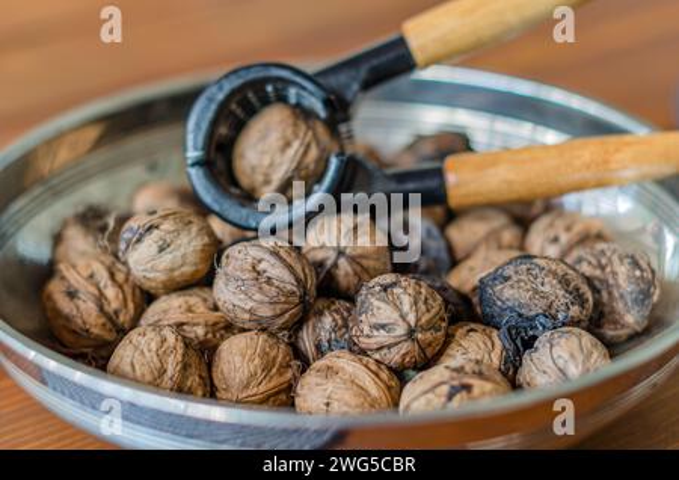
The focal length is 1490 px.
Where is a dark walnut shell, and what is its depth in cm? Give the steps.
Location: (533, 301)
Edges: (482, 313), (589, 287)
Apparent size = √((589 - 482)² + (313 - 287)²) = 110 px
Physical size ≈ 4.0 cm
Depth = focal length · physical size / apparent size = 1490 · 4.0 / 110 = 54.2 cm
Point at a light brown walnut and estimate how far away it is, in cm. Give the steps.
Location: (451, 387)
Edges: (402, 397), (503, 378)
Apparent size = √((503 - 402)² + (397 - 378)²) = 103 px
Physical size ≈ 3.4 cm
Depth = focal length · physical size / apparent size = 1490 · 3.4 / 103 = 49.2 cm
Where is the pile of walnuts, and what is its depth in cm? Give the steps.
Location: (341, 295)
Edges: (47, 290), (649, 304)
Apparent size = √((649 - 47)² + (304 - 290)²) = 602 px
Physical size ≈ 22.0 cm
Depth = focal length · physical size / apparent size = 1490 · 22.0 / 602 = 54.5 cm
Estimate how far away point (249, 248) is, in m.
0.546
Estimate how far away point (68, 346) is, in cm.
56.8
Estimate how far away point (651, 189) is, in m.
0.596
